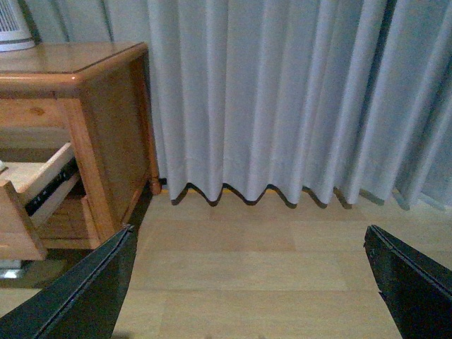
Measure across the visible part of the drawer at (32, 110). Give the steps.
Physical size ≈ 4.8 cm
Opposite edges: (32, 99), (32, 126)
Size in the image = 126 - 99 = 27 px
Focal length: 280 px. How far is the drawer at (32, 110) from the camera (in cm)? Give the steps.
Depth = focal length × physical size / size in the image = 280 × 4.8 / 27 = 49.8 cm
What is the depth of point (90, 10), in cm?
67.6
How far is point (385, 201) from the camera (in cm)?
101.6
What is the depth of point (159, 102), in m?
0.79
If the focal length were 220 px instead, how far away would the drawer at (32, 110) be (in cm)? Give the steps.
Depth = focal length × physical size / size in the image = 220 × 4.8 / 27 = 39.1 cm
